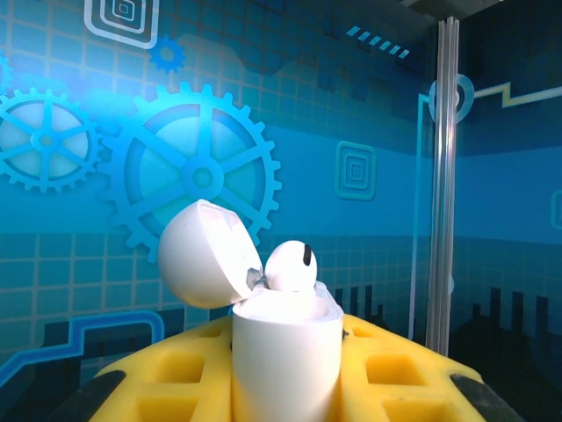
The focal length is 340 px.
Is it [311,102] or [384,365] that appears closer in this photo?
[384,365]

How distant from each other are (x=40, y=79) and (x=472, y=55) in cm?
86.9

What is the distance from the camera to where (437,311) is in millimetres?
829

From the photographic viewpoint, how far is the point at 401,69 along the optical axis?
781 millimetres

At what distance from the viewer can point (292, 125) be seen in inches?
24.43

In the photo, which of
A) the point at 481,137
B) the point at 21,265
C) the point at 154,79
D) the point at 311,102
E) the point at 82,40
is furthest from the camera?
the point at 481,137

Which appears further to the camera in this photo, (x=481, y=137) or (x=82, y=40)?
(x=481, y=137)

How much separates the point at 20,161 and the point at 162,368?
0.455 meters

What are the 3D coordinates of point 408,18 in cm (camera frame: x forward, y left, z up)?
(79.2, -29.9, 45.0)

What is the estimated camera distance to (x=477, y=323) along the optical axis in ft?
2.528

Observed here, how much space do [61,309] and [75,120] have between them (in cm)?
23.9

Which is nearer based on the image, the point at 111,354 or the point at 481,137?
the point at 111,354

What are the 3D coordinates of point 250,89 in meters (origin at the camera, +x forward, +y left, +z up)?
(0.573, 0.051, 0.203)

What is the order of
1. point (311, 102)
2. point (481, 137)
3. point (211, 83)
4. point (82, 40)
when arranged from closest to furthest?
point (82, 40), point (211, 83), point (311, 102), point (481, 137)

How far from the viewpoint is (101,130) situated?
45.0 cm

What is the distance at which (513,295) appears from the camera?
2.338ft

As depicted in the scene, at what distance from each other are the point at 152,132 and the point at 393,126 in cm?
52.7

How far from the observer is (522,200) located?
70.7cm

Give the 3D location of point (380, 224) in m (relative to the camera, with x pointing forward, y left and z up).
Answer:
(0.750, -0.219, -0.031)

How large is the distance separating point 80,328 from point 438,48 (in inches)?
37.39

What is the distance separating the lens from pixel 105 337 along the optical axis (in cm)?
45.4

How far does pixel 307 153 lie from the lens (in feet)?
2.101

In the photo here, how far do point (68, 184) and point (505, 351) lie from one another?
869 millimetres
